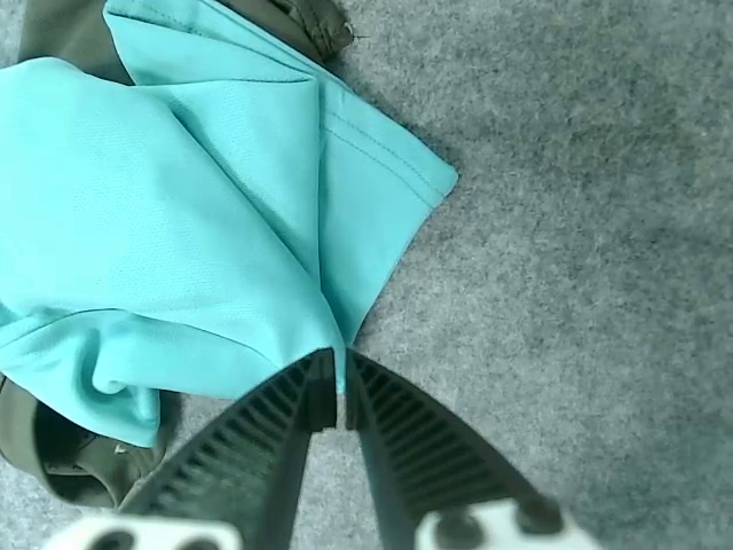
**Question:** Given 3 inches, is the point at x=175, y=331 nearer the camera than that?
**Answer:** No.

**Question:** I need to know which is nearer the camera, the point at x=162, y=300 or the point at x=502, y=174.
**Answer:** point at x=162, y=300

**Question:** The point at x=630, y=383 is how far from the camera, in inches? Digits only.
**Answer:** 7.8

